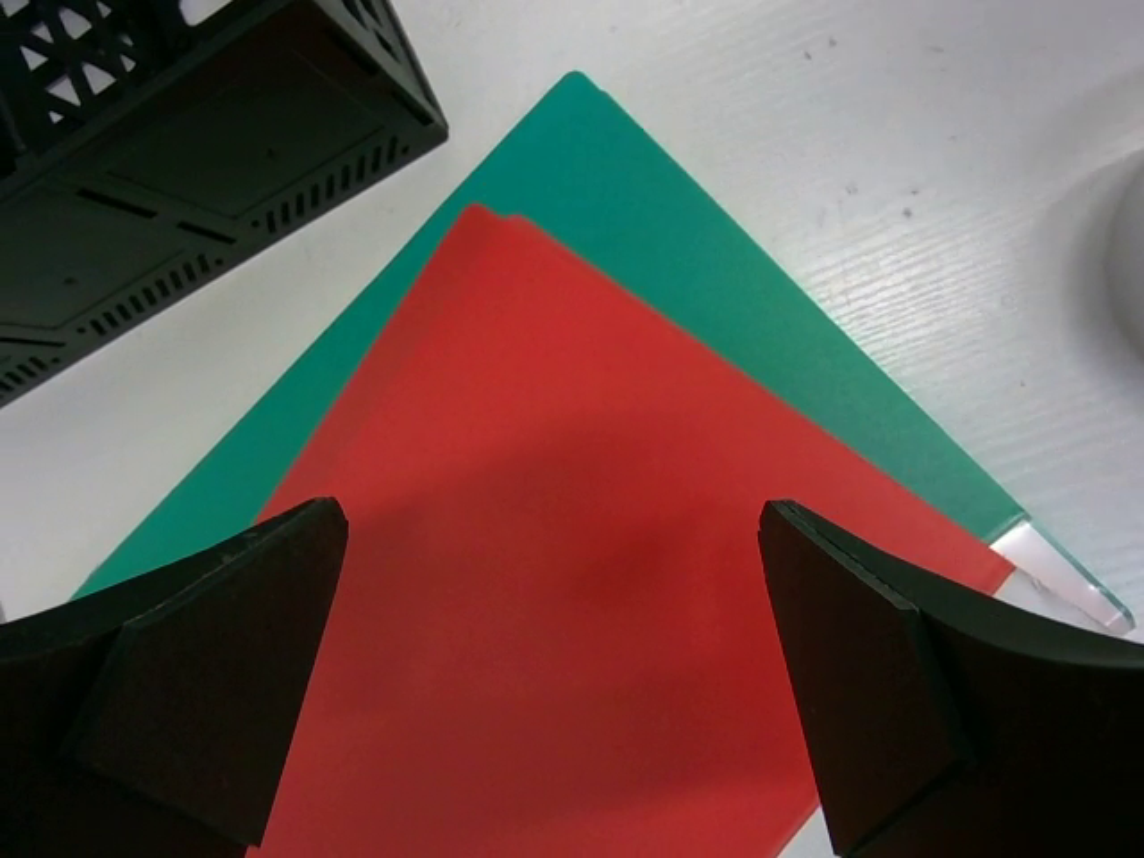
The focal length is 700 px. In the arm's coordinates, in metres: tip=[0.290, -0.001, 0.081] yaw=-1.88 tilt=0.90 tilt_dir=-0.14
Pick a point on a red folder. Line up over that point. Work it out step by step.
Red folder: at (549, 678)
Going straight down, the gripper lands at: (607, 488)
Offset right in the image ≈ -0.018 m
Offset up in the image ≈ -0.061 m
Image right, in the arm's axes = (cos(yaw), sin(yaw)) = (cos(-1.88), sin(-1.88)) = (-0.304, -0.953)
Image up, in the arm's axes = (-sin(yaw), cos(yaw)) = (0.953, -0.304)
Move = offset right × image right + offset up × image up = -0.018 × (-0.304, -0.953) + (-0.061) × (0.953, -0.304) = (-0.053, 0.036) m
New position = tip + move = (0.290, -0.001) + (-0.053, 0.036) = (0.237, 0.035) m
Distance to move = √((-0.053)² + 0.036²) = 0.064 m
Lined up before moving (within 0.02 m)? 0.064 ≥ 0.02, so no
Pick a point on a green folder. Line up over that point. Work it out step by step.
Green folder: at (578, 168)
Going straight down, the gripper lands at: (607, 488)
Offset right in the image ≈ -0.011 m
Offset up in the image ≈ 0.106 m
Image right, in the arm's axes = (cos(yaw), sin(yaw)) = (cos(-1.88), sin(-1.88)) = (-0.304, -0.953)
Image up, in the arm's axes = (-sin(yaw), cos(yaw)) = (0.953, -0.304)
Move = offset right × image right + offset up × image up = -0.011 × (-0.304, -0.953) + 0.106 × (0.953, -0.304) = (0.104, -0.022) m
New position = tip + move = (0.290, -0.001) + (0.104, -0.022) = (0.394, -0.023) m
Distance to move = √(0.104² + (-0.022)²) = 0.106 m
Lined up before moving (within 0.02 m)? 0.106 ≥ 0.02, so no
